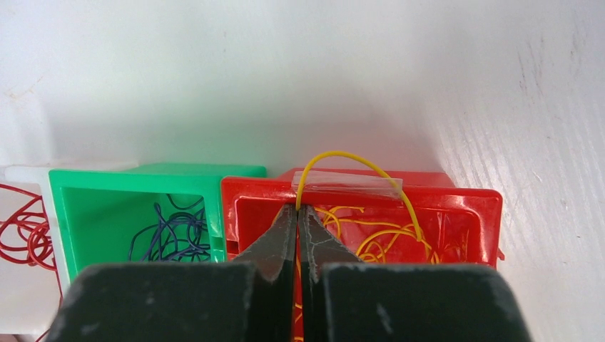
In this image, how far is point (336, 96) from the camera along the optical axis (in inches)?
7.93

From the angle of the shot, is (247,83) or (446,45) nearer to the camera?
(446,45)

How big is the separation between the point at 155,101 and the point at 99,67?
0.062 meters

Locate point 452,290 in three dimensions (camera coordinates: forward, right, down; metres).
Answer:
(0.032, 0.016, 0.013)

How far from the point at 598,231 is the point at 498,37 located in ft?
0.400

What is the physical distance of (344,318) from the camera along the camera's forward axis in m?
0.031

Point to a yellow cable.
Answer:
(342,154)

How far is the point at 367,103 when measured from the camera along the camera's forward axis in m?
0.196

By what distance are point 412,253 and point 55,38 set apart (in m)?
0.334

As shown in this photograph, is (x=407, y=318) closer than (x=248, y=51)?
Yes

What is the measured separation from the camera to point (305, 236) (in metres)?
0.098

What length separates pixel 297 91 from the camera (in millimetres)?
209

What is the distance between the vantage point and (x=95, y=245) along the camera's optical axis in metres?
0.207

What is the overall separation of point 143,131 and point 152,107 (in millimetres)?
23

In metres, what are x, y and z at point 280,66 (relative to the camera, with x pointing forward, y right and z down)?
(0.209, -0.014, -0.072)

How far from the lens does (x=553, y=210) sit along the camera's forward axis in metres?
0.176

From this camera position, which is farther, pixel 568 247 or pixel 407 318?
pixel 568 247

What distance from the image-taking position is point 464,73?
0.578ft
